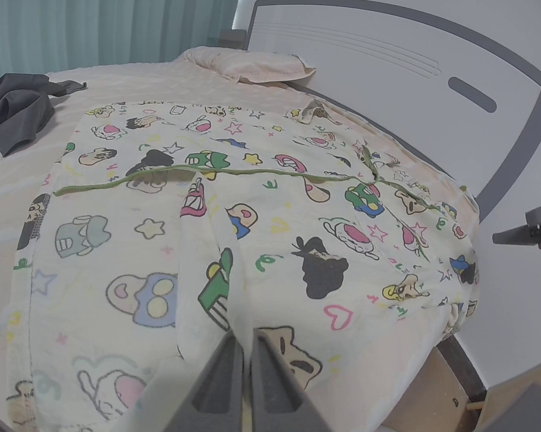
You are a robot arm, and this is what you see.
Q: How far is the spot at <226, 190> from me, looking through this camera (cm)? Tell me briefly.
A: Looks like 18.8 centimeters.
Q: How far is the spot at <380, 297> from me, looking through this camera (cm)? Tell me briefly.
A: Looks like 15.4 centimeters.
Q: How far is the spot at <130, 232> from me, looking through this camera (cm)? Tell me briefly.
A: Looks like 13.1 centimeters.
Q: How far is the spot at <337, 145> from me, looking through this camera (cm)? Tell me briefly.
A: Looks like 37.0 centimeters.
